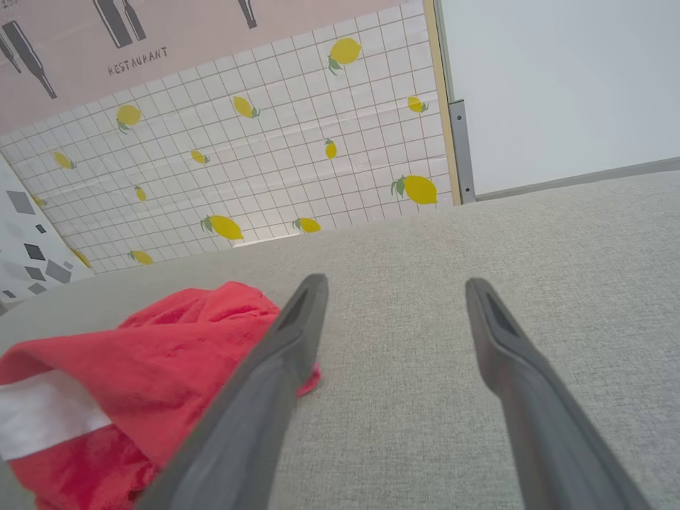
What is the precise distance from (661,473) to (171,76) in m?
1.075

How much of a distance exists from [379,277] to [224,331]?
0.482 feet

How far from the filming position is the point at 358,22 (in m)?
0.751

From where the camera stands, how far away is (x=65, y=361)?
7.24 inches

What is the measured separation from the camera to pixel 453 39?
868 mm

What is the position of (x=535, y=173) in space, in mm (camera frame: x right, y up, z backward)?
(602, 253, -1003)

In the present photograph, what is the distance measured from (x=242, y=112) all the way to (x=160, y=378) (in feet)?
2.760

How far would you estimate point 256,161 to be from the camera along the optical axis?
96.8cm

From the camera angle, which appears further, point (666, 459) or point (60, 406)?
point (60, 406)

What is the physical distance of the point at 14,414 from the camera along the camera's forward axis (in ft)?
0.593

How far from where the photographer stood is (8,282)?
1.439 metres

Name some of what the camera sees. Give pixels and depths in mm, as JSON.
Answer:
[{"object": "shorts", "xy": [136, 369], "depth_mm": 192}]

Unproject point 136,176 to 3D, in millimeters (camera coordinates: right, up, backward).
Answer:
(-580, 228, -1064)

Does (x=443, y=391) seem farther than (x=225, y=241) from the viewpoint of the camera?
No

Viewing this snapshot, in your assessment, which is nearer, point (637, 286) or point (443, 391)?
point (443, 391)

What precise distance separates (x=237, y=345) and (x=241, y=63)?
2.693 ft

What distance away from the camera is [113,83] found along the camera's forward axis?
924 millimetres

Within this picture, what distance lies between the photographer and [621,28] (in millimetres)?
775
